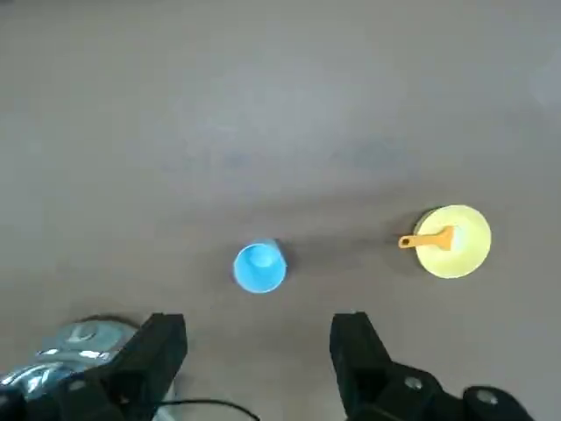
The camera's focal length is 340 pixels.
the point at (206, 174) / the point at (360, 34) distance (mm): 329
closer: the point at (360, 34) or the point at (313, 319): point at (360, 34)
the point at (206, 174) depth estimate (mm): 562
